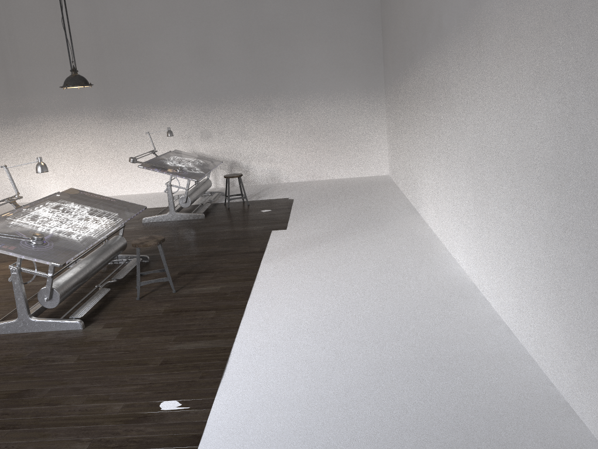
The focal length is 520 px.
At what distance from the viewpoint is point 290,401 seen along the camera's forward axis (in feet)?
10.4

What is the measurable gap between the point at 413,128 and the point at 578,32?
184 inches

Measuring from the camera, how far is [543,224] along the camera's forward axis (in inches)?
119

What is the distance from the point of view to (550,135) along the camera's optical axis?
282 centimetres

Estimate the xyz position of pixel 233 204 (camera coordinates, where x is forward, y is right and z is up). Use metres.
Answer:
(8.84, -1.11, 0.35)

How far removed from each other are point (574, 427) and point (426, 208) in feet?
13.5

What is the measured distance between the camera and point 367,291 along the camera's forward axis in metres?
4.69

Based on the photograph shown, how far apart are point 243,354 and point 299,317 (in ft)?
2.18

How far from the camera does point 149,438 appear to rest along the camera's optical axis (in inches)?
115

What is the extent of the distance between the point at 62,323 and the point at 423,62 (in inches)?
185

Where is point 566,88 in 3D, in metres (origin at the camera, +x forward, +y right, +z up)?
(2.58, 1.35, 0.68)

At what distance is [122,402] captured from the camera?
10.8 feet

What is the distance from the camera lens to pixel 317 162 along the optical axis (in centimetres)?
1034

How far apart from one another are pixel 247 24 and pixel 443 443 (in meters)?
8.74

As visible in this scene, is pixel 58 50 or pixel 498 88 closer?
pixel 498 88

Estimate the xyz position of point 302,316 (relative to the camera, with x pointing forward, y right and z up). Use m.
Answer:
(4.29, 0.03, -0.75)

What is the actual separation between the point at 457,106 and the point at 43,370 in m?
4.01

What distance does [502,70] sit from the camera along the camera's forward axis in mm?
3455

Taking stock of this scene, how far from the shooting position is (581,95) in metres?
2.44

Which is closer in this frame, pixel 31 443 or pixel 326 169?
pixel 31 443

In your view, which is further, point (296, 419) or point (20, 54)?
point (20, 54)

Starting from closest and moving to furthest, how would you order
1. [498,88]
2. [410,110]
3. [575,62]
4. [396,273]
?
[575,62] → [498,88] → [396,273] → [410,110]

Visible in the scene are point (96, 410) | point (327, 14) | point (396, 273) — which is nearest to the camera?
point (96, 410)
